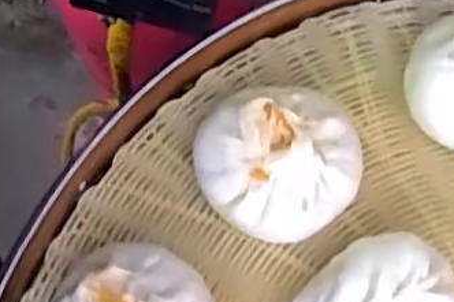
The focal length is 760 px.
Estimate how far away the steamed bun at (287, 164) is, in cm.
36.2
